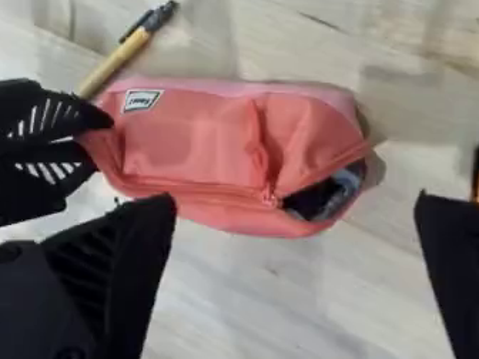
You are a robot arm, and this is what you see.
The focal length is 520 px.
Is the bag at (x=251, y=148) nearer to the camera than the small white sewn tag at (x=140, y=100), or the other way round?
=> The bag is closer.
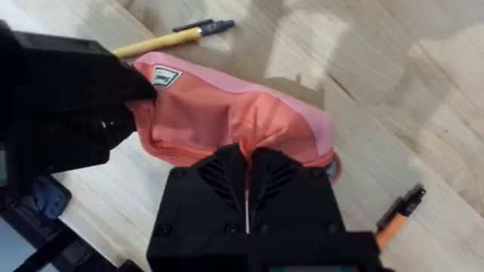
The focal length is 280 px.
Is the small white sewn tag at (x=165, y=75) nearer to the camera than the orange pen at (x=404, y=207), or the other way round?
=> The small white sewn tag is closer.
